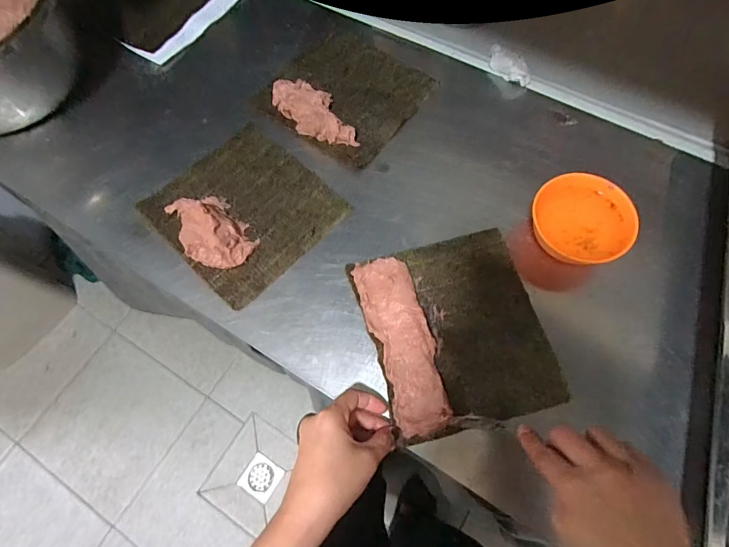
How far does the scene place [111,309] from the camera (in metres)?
1.29

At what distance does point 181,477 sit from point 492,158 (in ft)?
3.82

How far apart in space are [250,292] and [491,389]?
28.1 centimetres

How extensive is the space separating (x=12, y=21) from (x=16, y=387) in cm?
124.0

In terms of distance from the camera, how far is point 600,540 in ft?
0.83

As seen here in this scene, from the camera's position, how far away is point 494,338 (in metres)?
0.43

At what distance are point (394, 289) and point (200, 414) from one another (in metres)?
1.00

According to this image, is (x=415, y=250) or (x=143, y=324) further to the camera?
(x=143, y=324)

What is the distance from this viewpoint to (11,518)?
1.12m

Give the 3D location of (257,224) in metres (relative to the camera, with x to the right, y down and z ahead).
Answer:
(-0.130, -0.059, 0.491)

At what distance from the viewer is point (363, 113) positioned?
21.47 inches

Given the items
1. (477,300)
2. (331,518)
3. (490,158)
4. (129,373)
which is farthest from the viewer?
(129,373)

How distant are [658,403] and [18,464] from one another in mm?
1547

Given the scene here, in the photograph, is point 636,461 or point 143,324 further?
point 143,324

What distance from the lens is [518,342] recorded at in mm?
427

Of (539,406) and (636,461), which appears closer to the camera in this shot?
(636,461)

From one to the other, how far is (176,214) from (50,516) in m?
1.15

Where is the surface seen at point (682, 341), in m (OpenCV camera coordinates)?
(0.337, 0.071, 0.429)

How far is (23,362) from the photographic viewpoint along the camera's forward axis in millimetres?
1294

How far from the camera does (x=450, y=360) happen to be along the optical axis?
1.396 ft

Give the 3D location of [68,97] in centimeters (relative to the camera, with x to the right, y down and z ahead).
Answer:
(-40.8, -24.3, 55.9)

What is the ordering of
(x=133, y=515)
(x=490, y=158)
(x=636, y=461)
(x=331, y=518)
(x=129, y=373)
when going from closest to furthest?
(x=636, y=461)
(x=331, y=518)
(x=490, y=158)
(x=133, y=515)
(x=129, y=373)

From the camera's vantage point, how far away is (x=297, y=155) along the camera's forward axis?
1.747ft
